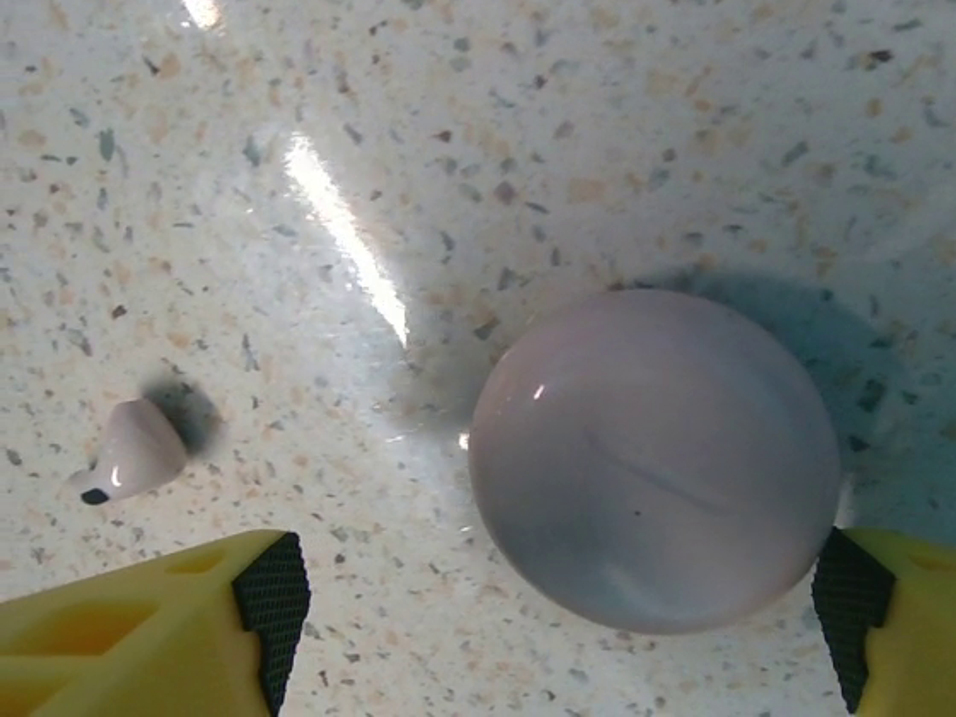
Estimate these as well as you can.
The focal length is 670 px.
Straight-line check: does the pale pink stemmed earbud at pixel x=140, y=448 lie more than 6 in from the fingertips?

nope

Would a person carrying the pale pink round charging case at pixel x=658, y=458 over to the pale pink stemmed earbud at pixel x=140, y=448 have to move it toward the right or the left side of the photo?

left

gripper needs to back off from the pale pink round charging case at pixel x=658, y=458 — up or down in the frame?

down

